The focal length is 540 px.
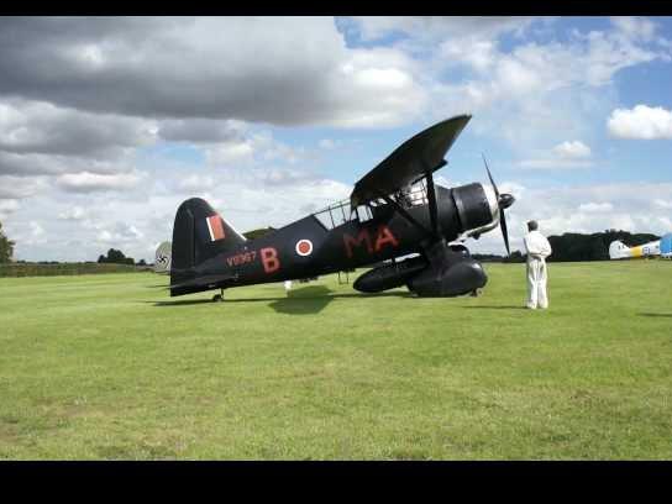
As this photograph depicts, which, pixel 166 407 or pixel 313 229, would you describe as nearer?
pixel 166 407

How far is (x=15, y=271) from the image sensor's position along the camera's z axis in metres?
63.6

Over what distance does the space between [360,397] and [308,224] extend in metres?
10.7

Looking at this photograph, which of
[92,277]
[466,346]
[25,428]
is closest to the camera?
[25,428]

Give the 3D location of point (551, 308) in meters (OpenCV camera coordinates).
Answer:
(4.58, 1.19, 11.54)

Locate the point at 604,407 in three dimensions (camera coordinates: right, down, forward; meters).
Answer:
(2.26, 1.30, 4.58)

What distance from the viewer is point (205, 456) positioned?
3.75 m

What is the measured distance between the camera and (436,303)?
43.2 feet

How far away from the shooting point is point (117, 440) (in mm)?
4163

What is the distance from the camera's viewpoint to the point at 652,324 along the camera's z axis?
29.4 feet

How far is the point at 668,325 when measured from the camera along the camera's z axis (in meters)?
8.82

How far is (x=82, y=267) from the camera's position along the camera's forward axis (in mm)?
68421

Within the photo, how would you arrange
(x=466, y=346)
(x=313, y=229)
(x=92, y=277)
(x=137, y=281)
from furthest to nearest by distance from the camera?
(x=92, y=277) > (x=137, y=281) > (x=313, y=229) > (x=466, y=346)

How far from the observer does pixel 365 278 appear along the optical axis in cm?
1587

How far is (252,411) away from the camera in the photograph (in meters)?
4.76

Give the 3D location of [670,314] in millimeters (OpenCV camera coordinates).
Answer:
(6228, 1161, 10140)

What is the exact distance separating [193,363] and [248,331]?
2797 mm

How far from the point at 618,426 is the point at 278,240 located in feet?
40.4

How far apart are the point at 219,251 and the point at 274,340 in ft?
26.7

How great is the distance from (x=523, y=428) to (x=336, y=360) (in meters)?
3.23

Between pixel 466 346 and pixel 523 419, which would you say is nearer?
pixel 523 419

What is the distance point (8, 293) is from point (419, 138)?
2574 centimetres

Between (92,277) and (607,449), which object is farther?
(92,277)
